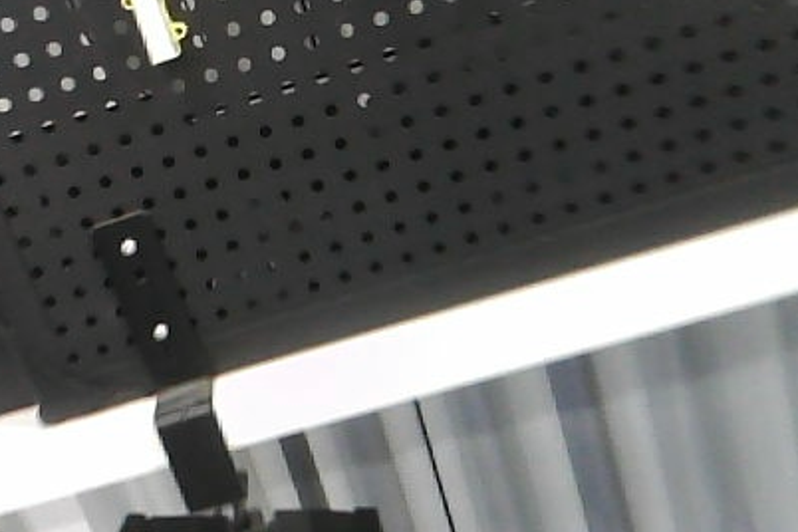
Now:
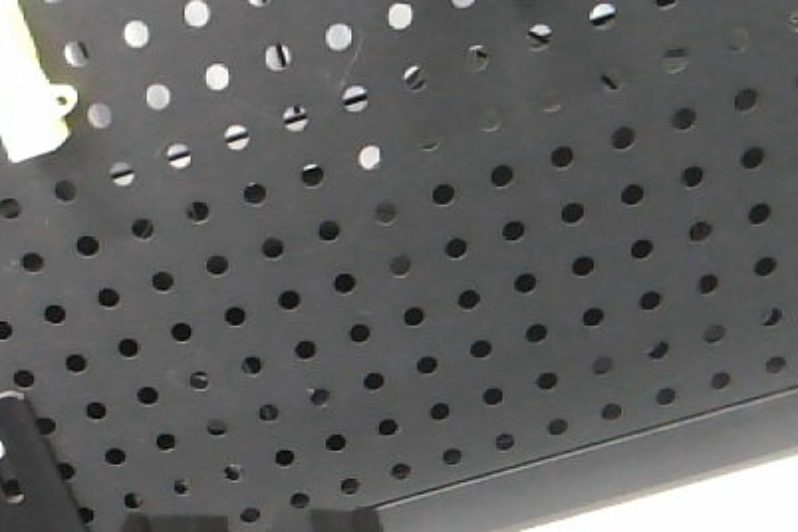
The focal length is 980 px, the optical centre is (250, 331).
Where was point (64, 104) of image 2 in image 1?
[180, 33]
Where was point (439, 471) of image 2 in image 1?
[401, 267]
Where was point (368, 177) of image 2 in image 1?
[354, 78]
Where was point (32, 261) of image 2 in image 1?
[157, 128]
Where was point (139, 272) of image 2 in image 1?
[220, 136]
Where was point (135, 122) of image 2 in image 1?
[220, 44]
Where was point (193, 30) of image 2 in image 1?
out of view
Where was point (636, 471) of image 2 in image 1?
[522, 268]
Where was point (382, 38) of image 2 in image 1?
out of view
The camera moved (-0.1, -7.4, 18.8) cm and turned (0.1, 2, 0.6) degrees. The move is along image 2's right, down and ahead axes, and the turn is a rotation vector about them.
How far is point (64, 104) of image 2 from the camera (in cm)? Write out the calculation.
Same point in image 1: (180, 33)
Lens distortion: small
Corrected for the turn = (180, 33) rotated by (-0.1, -2, -0.6) degrees = (142, 35)
Disparity in x = 142 - 64 = 78 px
Pixels from centre = 142 - 250 = -108 px
Depth = (focal length × move right - pixels from centre × move ahead) / disparity = (980 × (-0.1) - (-108) × 18.8) / 78 = (-98 - (-2030.4)) / 78 = 1932.4 / 78 = 24.8 cm
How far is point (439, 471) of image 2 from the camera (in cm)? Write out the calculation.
Same point in image 1: (401, 267)
Lens distortion: small
Corrected for the turn = (401, 267) rotated by (-0.1, -2, -0.6) degrees = (365, 268)
Disparity in y = 268 - 471 = -203 px
Pixels from centre = 268 - 331 = -63 px
Depth = (focal length × move down - pixels from centre × move ahead) / disparity = (980 × (-7.4) - (-63) × 18.8) / (-203) = (-7252 - (-1184.4)) / (-203) = -6067.6 / (-203) = 29.9 cm
